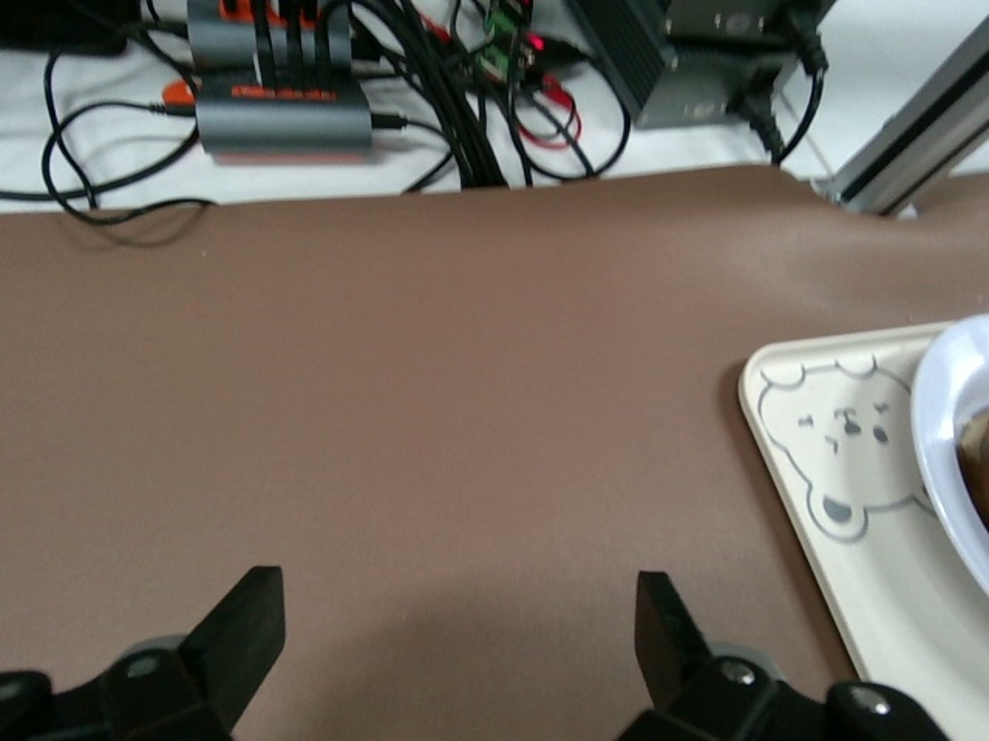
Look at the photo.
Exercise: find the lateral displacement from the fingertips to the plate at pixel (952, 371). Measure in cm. Right: 27.1 cm
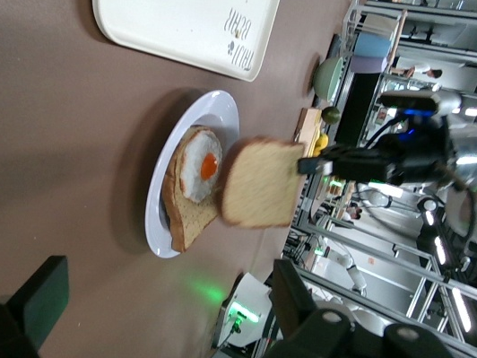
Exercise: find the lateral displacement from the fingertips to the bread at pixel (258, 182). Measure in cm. Right: 10.2 cm
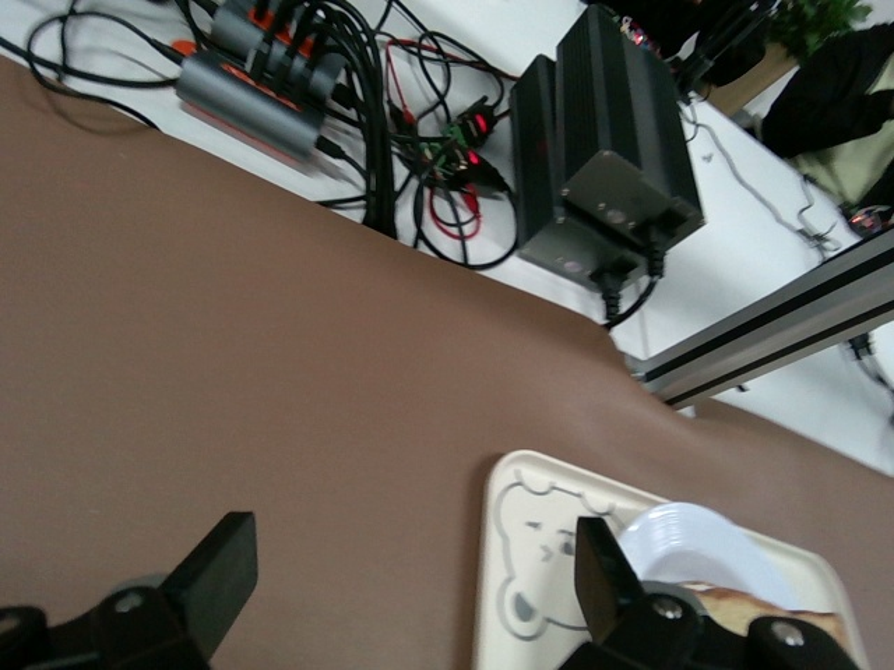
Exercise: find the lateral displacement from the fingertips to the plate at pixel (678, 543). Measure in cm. Right: 16.8 cm
